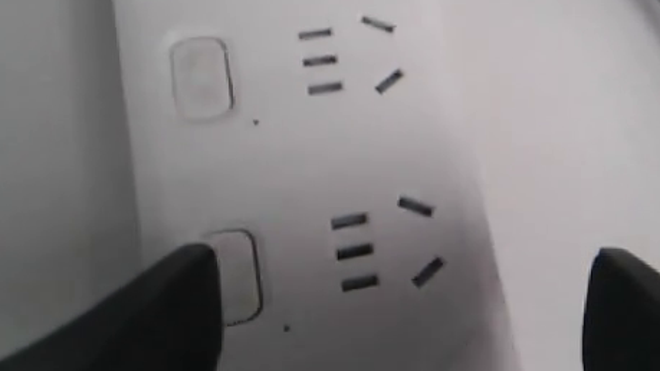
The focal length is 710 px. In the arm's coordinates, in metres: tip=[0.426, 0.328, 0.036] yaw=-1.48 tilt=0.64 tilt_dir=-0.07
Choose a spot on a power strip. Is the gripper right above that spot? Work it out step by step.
Power strip: at (292, 114)
Going straight down, the gripper lands at: (385, 333)
Offset right in the picture ≈ -0.021 m
Offset up in the picture ≈ 0.046 m
Picture right, in the arm's axes = (cos(yaw), sin(yaw)) = (cos(-1.48), sin(-1.48)) = (0.091, -0.996)
Picture up, in the arm's axes = (-sin(yaw), cos(yaw)) = (0.996, 0.091)
Move = offset right × picture right + offset up × picture up = -0.021 × (0.091, -0.996) + 0.046 × (0.996, 0.091) = (0.044, 0.025) m
Goal = tip + move = (0.426, 0.328) + (0.044, 0.025) = (0.470, 0.353) m
Distance to move = √(0.044² + 0.025²) = 0.051 m
Lined up (within 0.02 m)? 0.051 ≥ 0.02, so no
